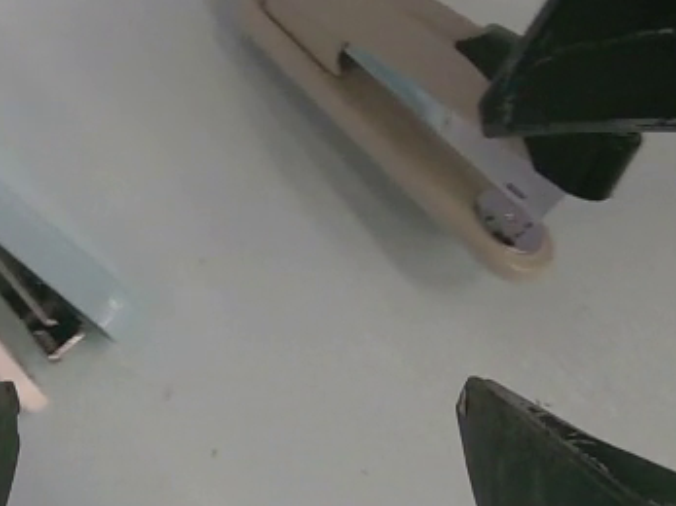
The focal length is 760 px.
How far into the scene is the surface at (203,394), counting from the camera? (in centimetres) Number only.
27.1

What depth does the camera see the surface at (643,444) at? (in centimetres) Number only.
30.3

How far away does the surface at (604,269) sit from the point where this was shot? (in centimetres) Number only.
31.8

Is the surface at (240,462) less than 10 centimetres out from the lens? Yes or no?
no

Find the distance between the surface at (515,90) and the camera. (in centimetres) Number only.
23.6

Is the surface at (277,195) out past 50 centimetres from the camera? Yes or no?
no

